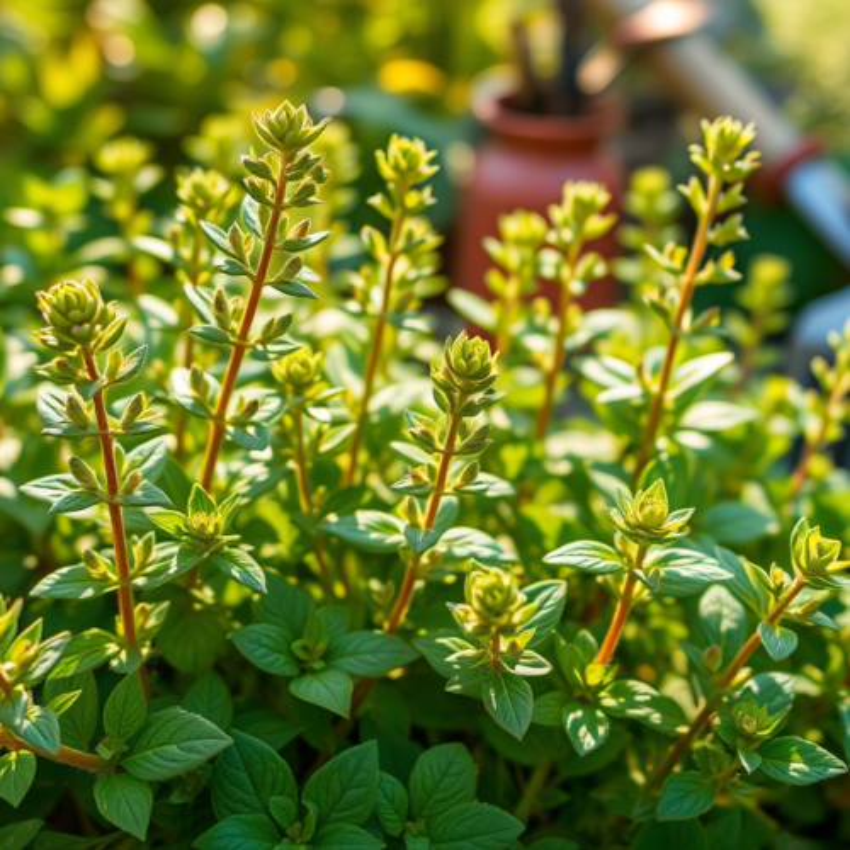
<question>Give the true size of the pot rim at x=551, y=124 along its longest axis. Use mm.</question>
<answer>roughly 92 mm</answer>
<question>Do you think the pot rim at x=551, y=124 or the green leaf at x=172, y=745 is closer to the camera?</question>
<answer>the green leaf</answer>
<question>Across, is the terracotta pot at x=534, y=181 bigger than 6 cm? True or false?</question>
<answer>true</answer>
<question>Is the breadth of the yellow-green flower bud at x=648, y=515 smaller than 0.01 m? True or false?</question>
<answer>false</answer>
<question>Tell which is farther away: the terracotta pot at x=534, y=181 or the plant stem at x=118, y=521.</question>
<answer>the terracotta pot</answer>
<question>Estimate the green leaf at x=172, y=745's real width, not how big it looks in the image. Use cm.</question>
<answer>roughly 1.7 cm</answer>
